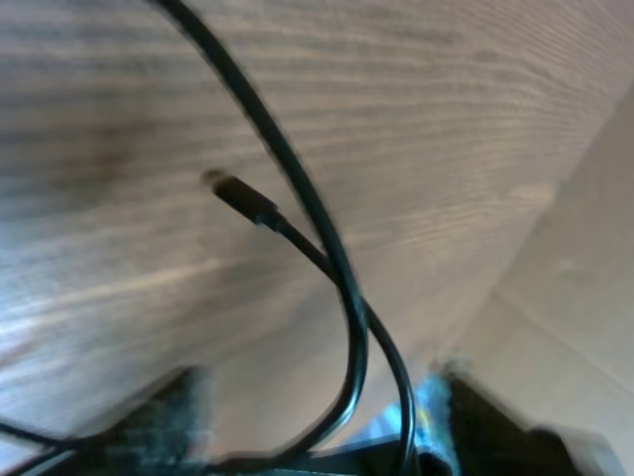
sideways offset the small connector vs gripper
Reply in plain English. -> 3.5 cm to the left or so.
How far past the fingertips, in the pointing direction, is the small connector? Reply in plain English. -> Still 10.1 cm.
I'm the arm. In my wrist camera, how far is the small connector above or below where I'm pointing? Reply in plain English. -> I'd say 0.7 cm up.
